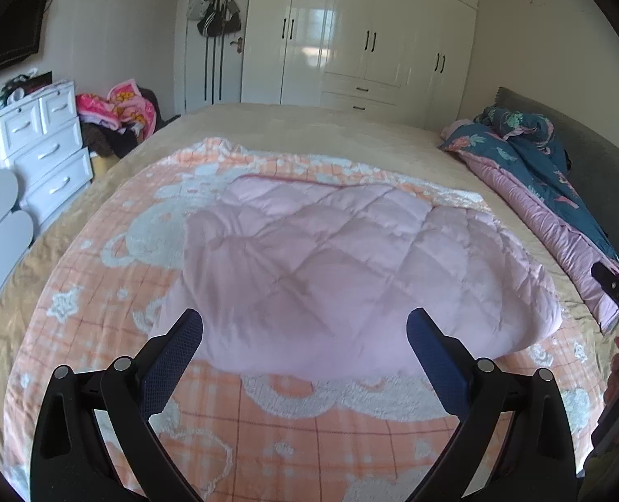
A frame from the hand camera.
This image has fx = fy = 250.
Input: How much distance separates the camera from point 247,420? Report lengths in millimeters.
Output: 190 millimeters
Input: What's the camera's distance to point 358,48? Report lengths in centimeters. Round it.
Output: 180 centimeters
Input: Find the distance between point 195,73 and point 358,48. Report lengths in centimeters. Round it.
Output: 191 centimeters
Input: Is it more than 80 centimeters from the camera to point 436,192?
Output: no
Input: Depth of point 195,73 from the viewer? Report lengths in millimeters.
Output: 2235 millimeters
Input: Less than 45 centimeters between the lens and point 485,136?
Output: no
